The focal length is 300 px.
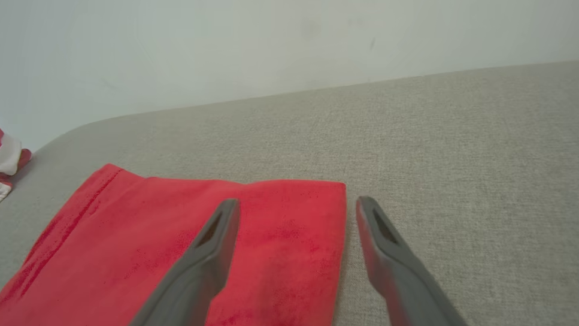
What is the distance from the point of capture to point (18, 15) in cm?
66.4

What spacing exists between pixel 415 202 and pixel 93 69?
758 mm

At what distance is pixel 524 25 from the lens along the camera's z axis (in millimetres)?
396

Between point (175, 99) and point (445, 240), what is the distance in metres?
0.635

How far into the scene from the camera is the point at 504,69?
0.931 feet

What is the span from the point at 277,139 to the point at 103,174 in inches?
5.82

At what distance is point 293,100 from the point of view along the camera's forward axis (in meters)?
0.359

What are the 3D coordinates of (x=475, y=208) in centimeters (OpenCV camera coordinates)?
(10.6, 2.5, 15.7)

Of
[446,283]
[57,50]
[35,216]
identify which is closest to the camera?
[446,283]

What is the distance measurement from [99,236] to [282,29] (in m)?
0.426

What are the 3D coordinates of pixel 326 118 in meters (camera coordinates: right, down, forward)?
(0.037, -0.044, 0.292)

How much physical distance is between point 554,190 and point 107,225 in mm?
284

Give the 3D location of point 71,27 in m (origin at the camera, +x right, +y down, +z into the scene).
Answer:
(-0.441, -0.273, 0.640)

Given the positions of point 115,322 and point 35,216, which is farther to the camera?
point 35,216

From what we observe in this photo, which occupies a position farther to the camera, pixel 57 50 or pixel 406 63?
pixel 57 50

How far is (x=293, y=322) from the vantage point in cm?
12.1

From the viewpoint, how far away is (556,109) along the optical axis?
205 mm

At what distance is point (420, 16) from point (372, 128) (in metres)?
0.286

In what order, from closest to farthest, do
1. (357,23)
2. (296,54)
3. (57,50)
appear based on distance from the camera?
(357,23) → (296,54) → (57,50)

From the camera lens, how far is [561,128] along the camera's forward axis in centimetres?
18.8

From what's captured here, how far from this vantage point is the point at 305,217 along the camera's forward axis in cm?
15.6

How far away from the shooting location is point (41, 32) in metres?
0.672

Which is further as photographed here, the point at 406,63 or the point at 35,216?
the point at 406,63
